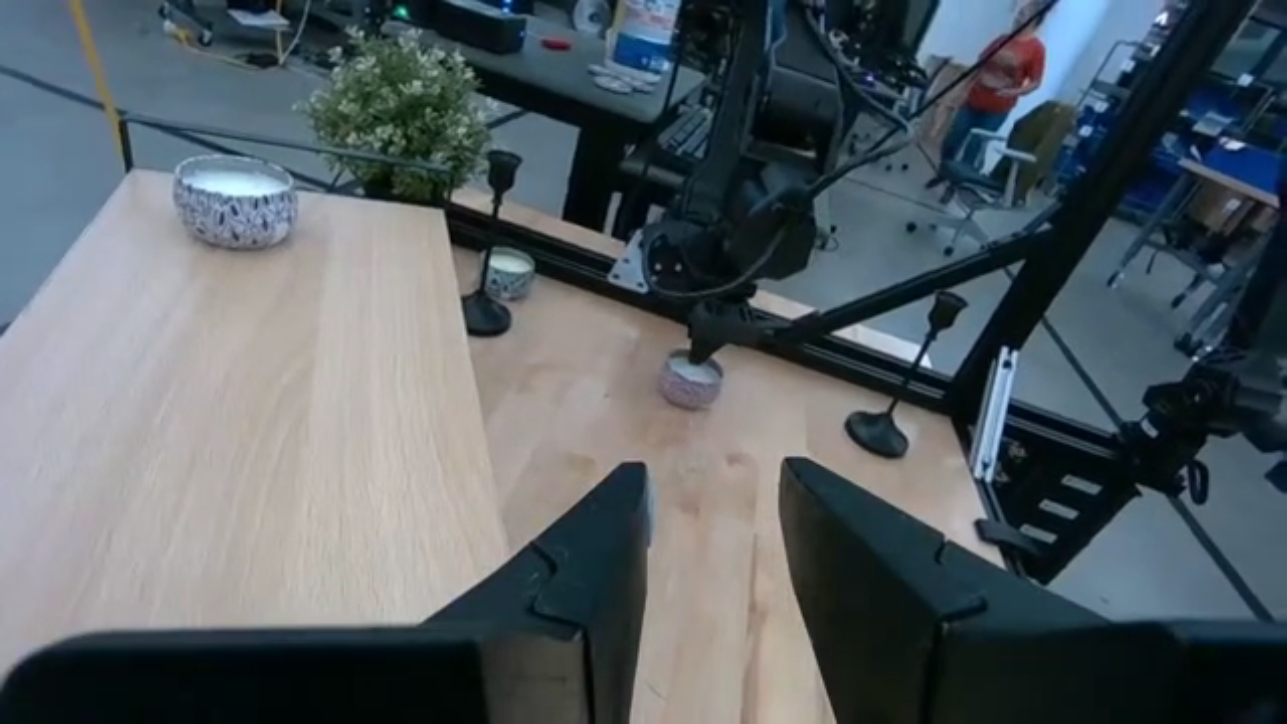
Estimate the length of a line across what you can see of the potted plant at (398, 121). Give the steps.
Physical span ≈ 15.0 cm
Edge pixels: (362, 182), (442, 50)
Apparent span = √((442 − 362)² + (182 − 50)²) = 154 px
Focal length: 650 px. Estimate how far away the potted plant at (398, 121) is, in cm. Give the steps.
Depth = focal length × physical span ÷ apparent span = 650 × 15.0 ÷ 154 = 63.3 cm
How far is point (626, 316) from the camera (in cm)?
75.3
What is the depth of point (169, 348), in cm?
29.3
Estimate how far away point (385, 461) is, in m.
0.275
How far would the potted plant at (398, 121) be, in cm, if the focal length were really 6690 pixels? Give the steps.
Depth = focal length × physical span ÷ apparent span = 6690 × 15.0 ÷ 154 = 651.6 cm
